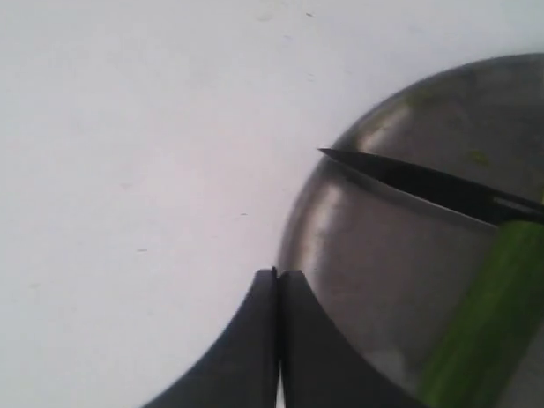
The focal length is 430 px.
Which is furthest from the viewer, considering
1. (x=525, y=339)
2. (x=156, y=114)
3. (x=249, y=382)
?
(x=156, y=114)

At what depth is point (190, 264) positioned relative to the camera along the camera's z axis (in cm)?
23.4

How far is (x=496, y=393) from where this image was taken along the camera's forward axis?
0.18 meters

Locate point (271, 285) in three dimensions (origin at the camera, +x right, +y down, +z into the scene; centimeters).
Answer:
(0.0, 2.0, 10.4)

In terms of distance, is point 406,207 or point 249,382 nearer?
point 249,382

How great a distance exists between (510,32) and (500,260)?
0.14 m

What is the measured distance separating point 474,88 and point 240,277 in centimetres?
16.1

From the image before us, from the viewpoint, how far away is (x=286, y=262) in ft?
0.72

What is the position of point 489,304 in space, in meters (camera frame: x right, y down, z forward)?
(0.092, 0.042, 0.186)

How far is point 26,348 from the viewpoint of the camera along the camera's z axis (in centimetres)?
23.7

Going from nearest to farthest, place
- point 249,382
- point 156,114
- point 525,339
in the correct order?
point 249,382, point 525,339, point 156,114

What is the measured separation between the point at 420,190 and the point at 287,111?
89mm

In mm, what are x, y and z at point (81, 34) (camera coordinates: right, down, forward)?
(-138, -123, 314)

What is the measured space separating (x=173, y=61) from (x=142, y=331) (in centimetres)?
17.2

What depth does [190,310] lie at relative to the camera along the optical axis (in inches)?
8.88

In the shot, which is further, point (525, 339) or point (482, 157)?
point (482, 157)

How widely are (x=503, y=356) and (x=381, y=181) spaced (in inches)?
3.71

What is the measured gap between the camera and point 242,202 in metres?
0.24

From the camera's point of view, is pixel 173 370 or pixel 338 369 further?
pixel 173 370

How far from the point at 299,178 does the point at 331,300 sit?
0.07m

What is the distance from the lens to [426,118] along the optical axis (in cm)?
23.3

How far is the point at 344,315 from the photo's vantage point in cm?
20.6

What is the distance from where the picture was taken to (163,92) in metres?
0.28
